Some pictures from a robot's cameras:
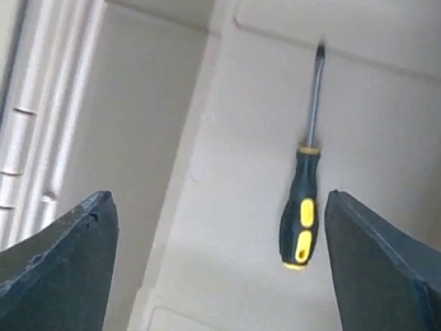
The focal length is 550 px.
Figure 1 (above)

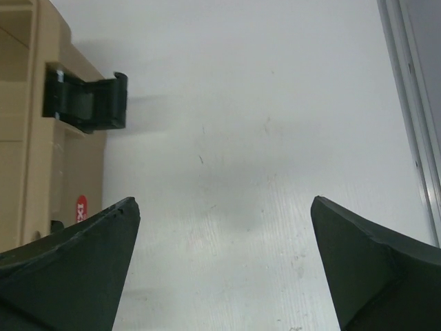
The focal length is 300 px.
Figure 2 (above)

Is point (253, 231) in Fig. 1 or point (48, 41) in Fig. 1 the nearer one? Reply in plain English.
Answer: Looking at point (253, 231) in Fig. 1 and point (48, 41) in Fig. 1, what sits nearer the lens is point (48, 41) in Fig. 1.
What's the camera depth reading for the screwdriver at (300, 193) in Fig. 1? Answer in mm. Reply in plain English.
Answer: The screwdriver at (300, 193) in Fig. 1 sits 393mm from the camera.
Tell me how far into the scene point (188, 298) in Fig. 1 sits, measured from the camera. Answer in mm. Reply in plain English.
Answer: The distance from the camera to point (188, 298) in Fig. 1 comes out to 438mm.
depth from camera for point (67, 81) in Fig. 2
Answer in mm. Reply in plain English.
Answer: Along the camera's viewing axis, point (67, 81) in Fig. 2 is 282mm out.
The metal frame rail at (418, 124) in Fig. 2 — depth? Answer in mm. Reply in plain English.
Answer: The metal frame rail at (418, 124) in Fig. 2 has a depth from the camera of 406mm.
